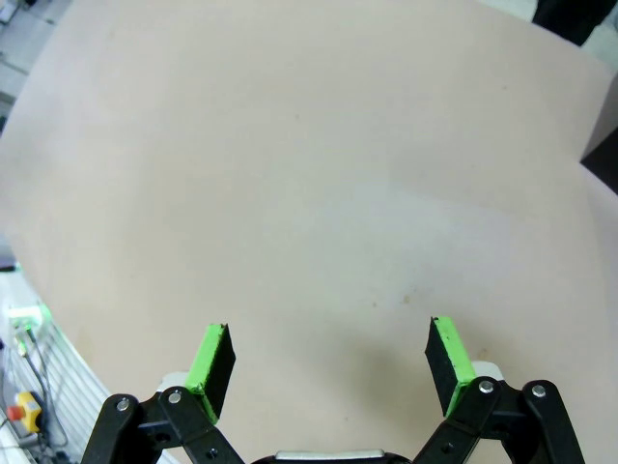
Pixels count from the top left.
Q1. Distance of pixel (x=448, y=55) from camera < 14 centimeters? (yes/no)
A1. no

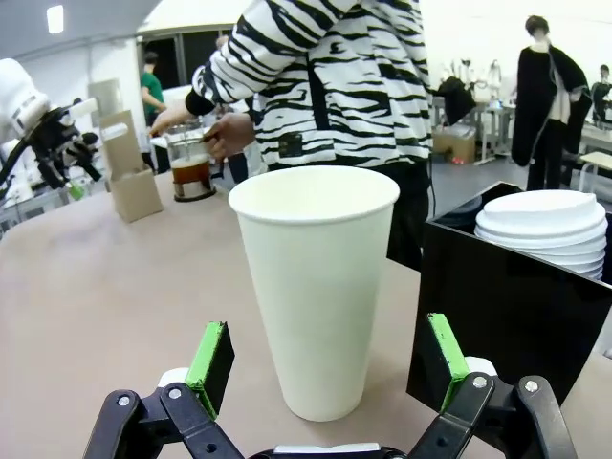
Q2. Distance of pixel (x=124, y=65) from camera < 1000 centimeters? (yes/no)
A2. yes

